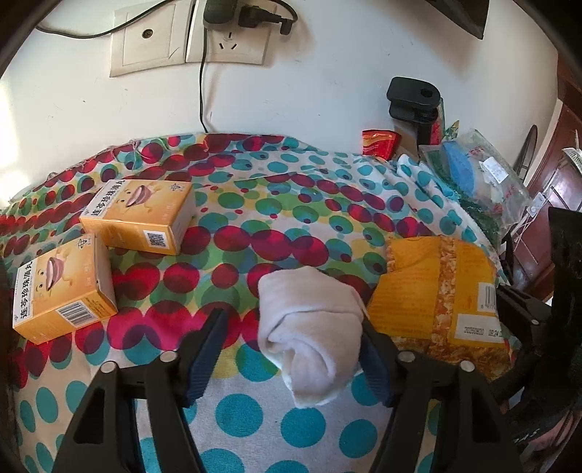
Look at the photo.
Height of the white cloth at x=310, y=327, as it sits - 40 millimeters
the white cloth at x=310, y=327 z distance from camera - 89 millimeters
